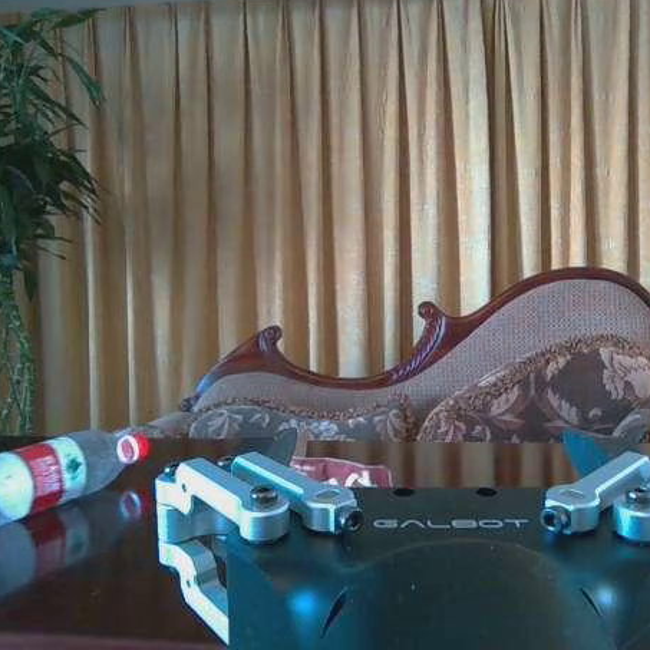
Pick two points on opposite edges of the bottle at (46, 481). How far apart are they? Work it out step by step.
True span ≈ 6.2 cm
Opposite edges: (35, 443), (54, 505)
Apparent span = sqrt((54 - 35)^2 + (505 - 443)^2) = 65 px
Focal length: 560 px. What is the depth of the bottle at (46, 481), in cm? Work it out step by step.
Distance from the camera = focal length * true span / apparent span = 560 * 6.2 / 65 = 53.4 cm
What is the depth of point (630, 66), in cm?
238.7
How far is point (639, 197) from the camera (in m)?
2.401
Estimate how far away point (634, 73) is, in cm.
238.6
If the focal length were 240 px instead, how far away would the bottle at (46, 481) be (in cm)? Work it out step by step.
Distance from the camera = focal length * true span / apparent span = 240 * 6.2 / 65 = 22.9 cm
